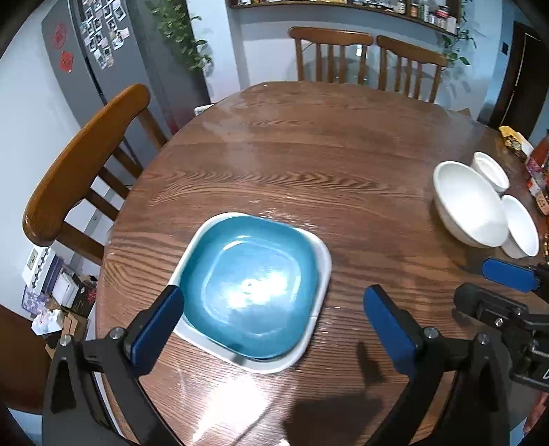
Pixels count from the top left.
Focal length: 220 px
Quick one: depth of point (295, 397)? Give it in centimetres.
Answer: 14.8 centimetres
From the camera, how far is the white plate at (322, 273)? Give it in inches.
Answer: 7.4 inches
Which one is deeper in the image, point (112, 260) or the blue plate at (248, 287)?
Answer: point (112, 260)
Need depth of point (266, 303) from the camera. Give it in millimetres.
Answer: 190 millimetres
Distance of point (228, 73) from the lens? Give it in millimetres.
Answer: 1045 millimetres
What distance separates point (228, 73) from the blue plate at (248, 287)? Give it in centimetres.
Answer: 130.4 centimetres
